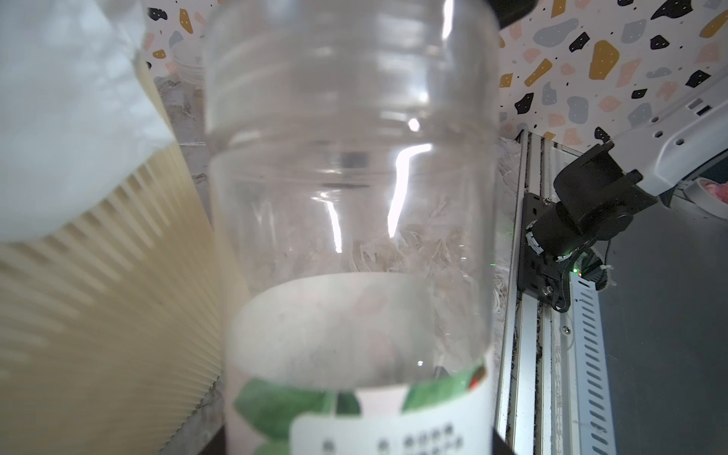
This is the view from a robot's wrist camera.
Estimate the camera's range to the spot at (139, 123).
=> 6.9 centimeters
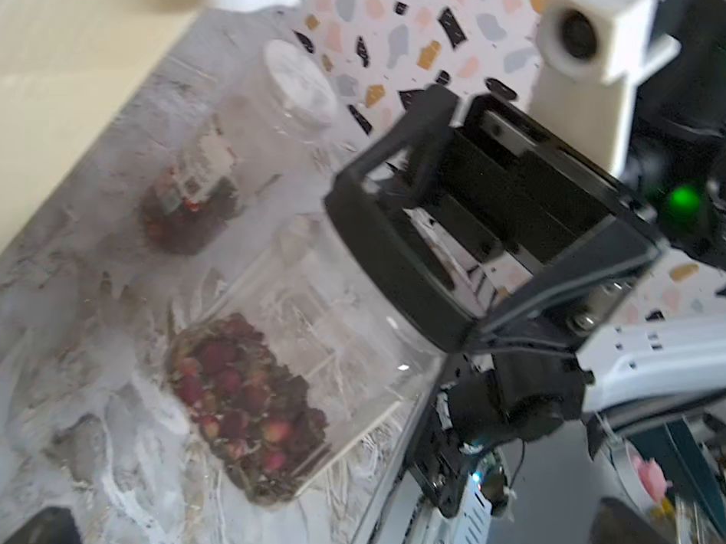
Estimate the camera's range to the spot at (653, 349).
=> 48.2 centimeters
